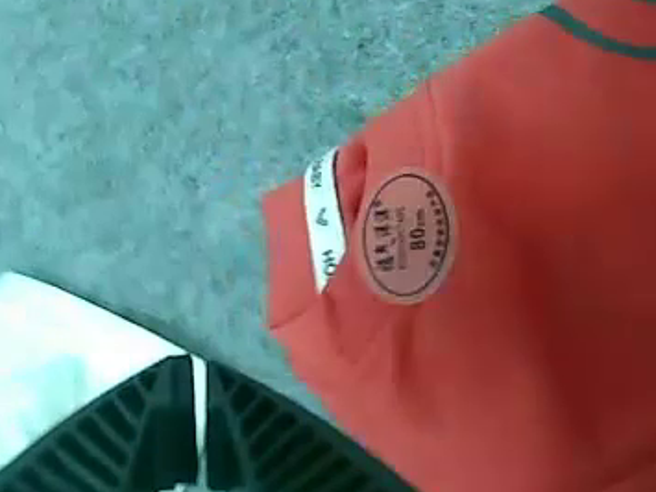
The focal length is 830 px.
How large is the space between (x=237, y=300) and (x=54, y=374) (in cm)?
6.2

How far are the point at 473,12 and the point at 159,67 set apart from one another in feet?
0.373

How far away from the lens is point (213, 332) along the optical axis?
0.852ft

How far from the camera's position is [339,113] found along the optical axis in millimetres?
268

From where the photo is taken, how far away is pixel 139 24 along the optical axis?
31.2 centimetres

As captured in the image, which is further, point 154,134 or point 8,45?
point 8,45

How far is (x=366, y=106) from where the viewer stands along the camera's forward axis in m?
0.265

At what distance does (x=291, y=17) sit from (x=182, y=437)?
0.648 feet

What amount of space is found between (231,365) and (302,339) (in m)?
0.030

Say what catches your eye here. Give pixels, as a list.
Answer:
- small white tag (322, 219)
- round sticker (407, 239)

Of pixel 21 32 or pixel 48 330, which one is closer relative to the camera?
pixel 48 330

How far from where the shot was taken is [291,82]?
278mm

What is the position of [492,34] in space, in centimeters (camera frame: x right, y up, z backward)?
(4.9, 6.4, -25.7)

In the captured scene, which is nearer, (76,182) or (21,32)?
(76,182)

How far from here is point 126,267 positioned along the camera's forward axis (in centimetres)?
28.0

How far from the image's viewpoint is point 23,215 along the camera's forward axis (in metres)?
0.304

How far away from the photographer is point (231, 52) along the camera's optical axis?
0.291 metres

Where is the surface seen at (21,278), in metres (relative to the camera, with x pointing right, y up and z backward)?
(-0.108, -0.012, -0.287)
